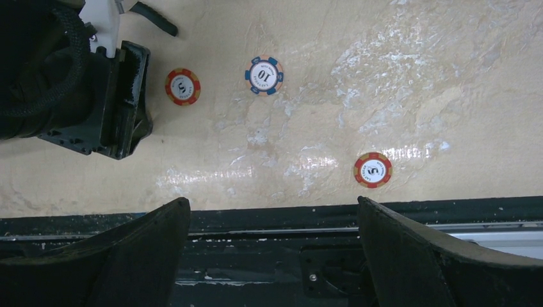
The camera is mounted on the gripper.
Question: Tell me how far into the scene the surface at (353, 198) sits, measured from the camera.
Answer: 314 millimeters

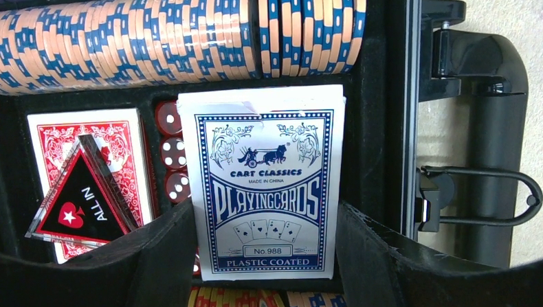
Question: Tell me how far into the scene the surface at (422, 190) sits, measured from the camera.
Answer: 114 millimeters

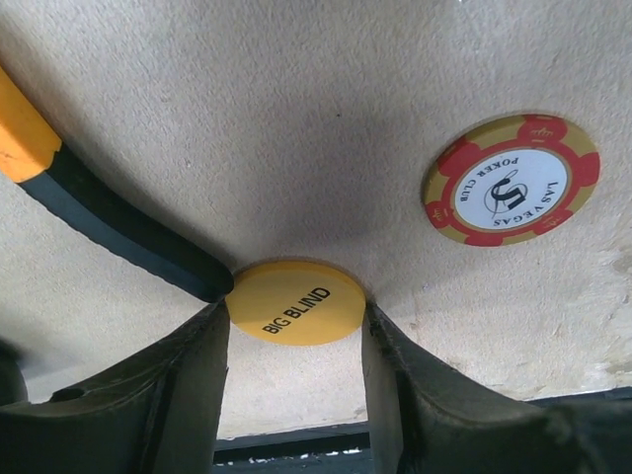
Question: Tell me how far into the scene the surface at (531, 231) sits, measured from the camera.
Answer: 112 millimeters

